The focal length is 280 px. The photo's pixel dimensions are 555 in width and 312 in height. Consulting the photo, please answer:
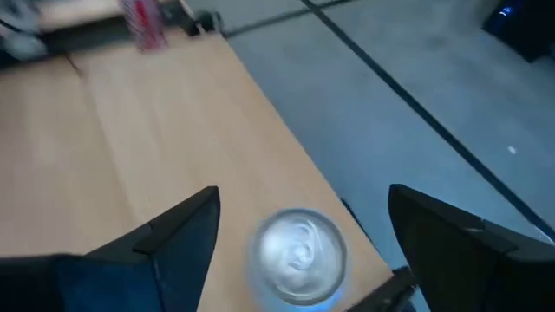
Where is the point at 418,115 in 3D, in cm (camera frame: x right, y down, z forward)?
(79.9, -23.1, 157.8)

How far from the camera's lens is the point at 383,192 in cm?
132.6

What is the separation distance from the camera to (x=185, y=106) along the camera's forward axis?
1.173 feet

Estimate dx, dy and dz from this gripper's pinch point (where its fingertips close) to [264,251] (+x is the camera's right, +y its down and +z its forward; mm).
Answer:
(-17, 34, 48)

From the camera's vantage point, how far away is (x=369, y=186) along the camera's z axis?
52.43 inches

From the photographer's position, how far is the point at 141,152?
0.320 meters

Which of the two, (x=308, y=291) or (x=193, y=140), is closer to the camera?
(x=308, y=291)

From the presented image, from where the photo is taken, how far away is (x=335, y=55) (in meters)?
1.776

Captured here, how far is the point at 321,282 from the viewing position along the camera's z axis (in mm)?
151

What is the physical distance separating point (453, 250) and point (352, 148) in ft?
4.586

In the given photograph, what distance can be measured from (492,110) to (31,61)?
2.090m

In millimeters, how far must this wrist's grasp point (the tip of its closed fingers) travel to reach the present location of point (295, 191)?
200

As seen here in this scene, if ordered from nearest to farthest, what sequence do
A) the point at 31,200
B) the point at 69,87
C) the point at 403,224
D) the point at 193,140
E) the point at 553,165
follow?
the point at 403,224, the point at 193,140, the point at 31,200, the point at 69,87, the point at 553,165

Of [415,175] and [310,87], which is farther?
[310,87]

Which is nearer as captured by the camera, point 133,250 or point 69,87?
point 133,250

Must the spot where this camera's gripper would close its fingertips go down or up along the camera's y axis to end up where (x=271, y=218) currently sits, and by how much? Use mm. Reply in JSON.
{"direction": "down", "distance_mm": 19}

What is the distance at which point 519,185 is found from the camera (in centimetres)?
141.4

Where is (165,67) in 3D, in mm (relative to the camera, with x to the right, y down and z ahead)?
(-154, -124, 389)

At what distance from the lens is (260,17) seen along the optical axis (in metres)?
1.912

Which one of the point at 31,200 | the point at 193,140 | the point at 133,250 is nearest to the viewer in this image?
the point at 133,250

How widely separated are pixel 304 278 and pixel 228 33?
1.907 meters

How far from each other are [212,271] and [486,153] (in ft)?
5.620

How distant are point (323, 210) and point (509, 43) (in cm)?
247.8

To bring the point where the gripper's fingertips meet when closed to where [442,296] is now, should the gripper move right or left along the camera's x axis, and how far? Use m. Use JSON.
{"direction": "right", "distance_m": 0.035}

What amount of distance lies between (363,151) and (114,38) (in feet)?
3.809

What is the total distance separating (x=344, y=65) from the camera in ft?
5.690

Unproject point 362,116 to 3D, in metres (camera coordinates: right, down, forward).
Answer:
(0.467, -0.220, 1.536)
